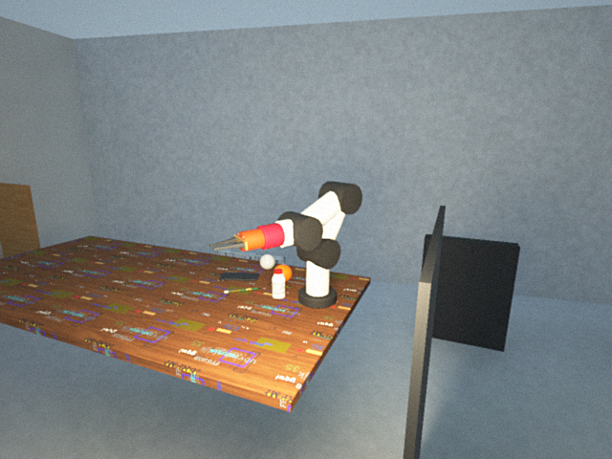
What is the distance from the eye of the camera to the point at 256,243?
1050mm

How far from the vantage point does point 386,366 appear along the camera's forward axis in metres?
2.394

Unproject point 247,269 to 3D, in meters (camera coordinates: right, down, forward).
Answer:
(-0.262, 0.177, 1.627)

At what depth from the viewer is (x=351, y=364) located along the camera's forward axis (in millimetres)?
2411

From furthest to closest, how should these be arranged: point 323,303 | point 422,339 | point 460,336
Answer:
point 460,336, point 323,303, point 422,339

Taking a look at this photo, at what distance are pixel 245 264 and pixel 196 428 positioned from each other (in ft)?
3.014

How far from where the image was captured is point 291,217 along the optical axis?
1134mm

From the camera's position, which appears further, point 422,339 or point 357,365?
point 357,365

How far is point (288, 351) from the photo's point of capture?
998mm

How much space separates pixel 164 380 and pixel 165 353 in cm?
146.9

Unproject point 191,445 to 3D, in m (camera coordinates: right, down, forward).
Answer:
(-0.553, 1.044, 1.765)

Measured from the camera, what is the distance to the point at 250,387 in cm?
85.1

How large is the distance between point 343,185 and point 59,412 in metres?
1.982

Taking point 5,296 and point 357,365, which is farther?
point 357,365

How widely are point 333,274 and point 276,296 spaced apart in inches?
13.08

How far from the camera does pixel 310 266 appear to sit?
125.6 cm

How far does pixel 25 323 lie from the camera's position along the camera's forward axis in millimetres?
1137
